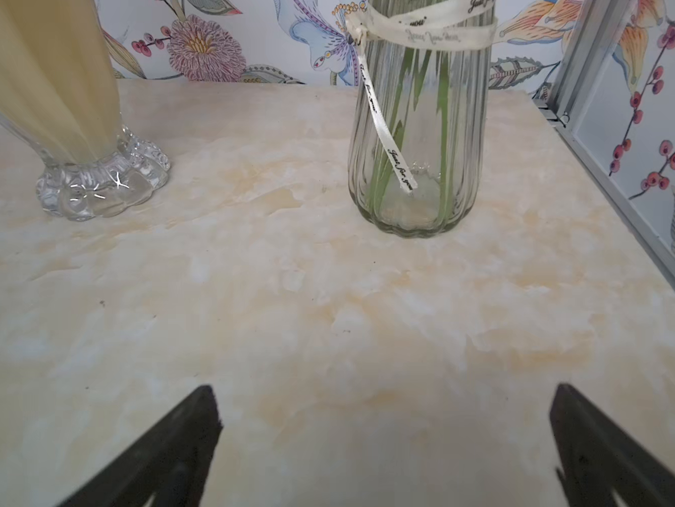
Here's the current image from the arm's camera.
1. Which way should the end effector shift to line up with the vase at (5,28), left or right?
Left
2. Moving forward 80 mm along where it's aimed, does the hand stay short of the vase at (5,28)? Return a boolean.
True
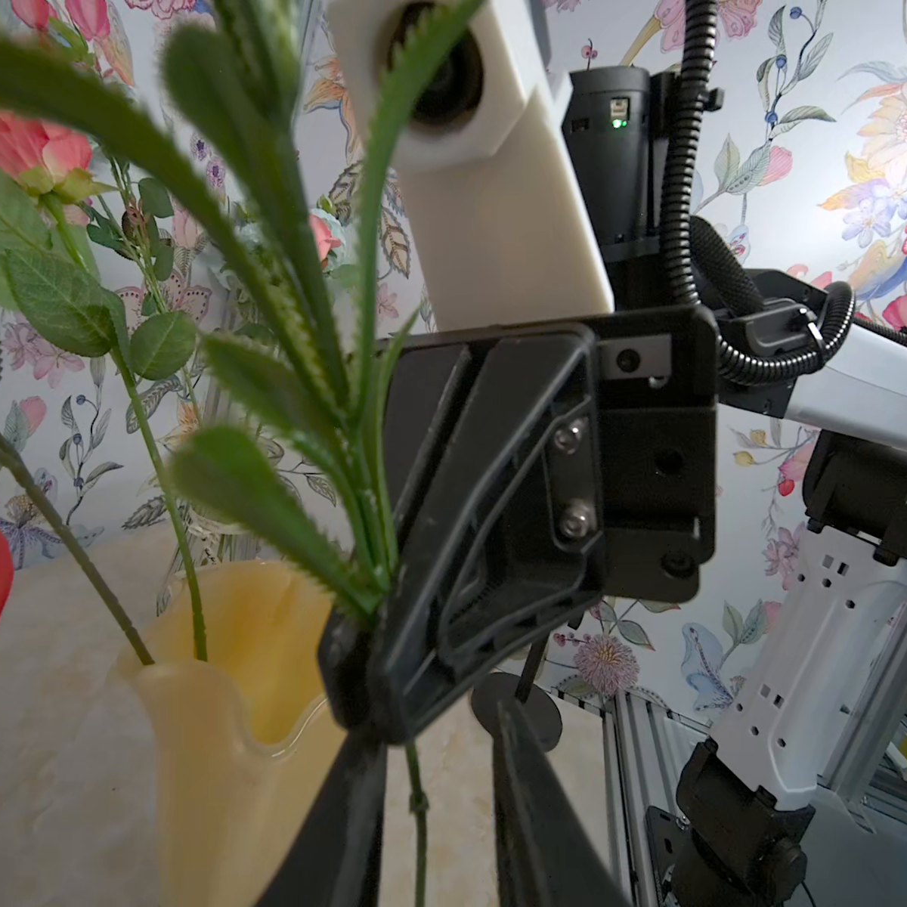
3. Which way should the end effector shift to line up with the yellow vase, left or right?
Left
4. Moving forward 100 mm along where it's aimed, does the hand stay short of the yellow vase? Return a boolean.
False
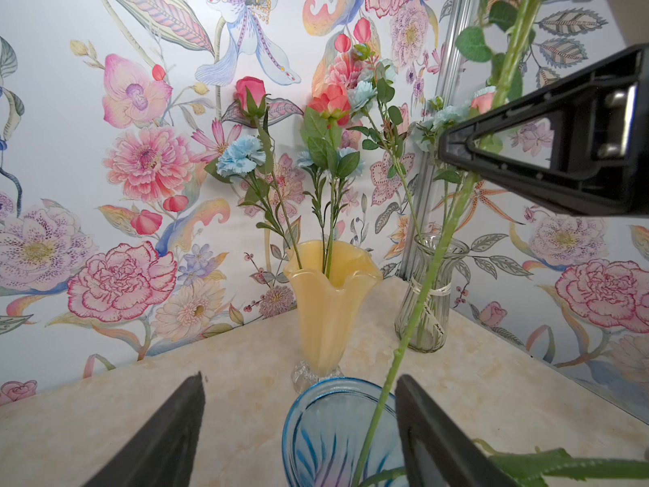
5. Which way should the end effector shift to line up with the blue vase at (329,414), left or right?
Right
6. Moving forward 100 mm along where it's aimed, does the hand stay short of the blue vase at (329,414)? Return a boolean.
False
